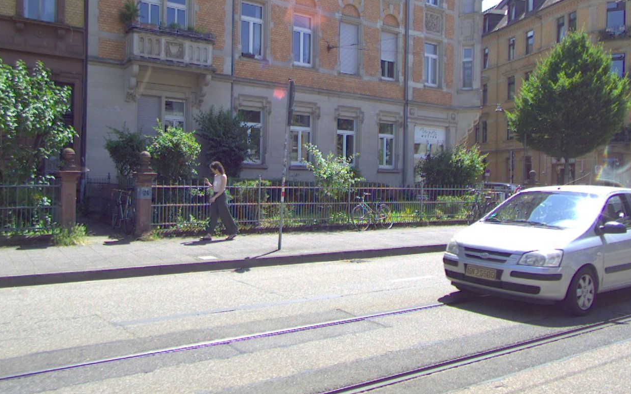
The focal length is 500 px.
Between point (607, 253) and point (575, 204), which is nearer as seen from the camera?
point (607, 253)

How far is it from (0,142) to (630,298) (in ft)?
39.7

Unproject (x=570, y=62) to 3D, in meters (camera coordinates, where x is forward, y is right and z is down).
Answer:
(27.22, 12.92, -6.66)

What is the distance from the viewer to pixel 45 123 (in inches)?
390

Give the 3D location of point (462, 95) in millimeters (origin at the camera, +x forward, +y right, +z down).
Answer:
(26549, 7401, -5022)

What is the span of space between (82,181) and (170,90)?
4379 mm

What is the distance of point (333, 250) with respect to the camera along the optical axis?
1075 centimetres

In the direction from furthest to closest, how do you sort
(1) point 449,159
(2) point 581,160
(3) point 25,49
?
(2) point 581,160 > (1) point 449,159 > (3) point 25,49

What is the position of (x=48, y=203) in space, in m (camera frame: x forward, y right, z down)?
(9.80, -5.55, 0.15)

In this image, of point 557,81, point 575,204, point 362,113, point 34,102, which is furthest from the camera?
point 557,81

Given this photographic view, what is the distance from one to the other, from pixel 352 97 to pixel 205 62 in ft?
25.9

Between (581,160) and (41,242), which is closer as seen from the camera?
(41,242)

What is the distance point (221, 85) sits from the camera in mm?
18278

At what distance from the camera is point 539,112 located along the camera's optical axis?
26.9 meters

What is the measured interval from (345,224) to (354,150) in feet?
29.3

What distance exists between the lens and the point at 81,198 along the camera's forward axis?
14661mm

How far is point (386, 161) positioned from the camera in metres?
24.3

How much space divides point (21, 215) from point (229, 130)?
8133mm

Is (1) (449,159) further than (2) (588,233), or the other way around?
(1) (449,159)

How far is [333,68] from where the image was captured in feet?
71.3

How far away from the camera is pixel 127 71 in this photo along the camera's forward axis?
15.5 meters

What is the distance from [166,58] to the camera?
15912 millimetres

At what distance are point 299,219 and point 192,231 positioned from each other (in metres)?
3.23
